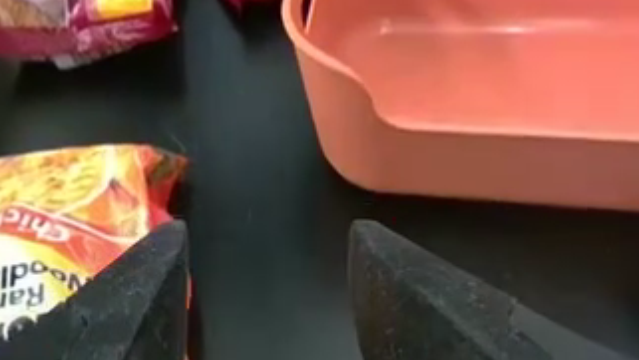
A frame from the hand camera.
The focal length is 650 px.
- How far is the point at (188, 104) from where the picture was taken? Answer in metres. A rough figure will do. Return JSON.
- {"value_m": 0.32}
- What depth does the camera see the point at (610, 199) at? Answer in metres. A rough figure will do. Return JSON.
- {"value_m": 0.25}
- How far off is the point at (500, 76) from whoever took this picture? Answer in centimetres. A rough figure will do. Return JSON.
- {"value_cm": 32}
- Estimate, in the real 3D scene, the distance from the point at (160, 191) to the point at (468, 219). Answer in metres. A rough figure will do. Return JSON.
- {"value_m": 0.12}
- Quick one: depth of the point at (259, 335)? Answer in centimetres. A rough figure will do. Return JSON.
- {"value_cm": 24}
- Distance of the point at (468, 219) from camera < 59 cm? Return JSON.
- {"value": true}
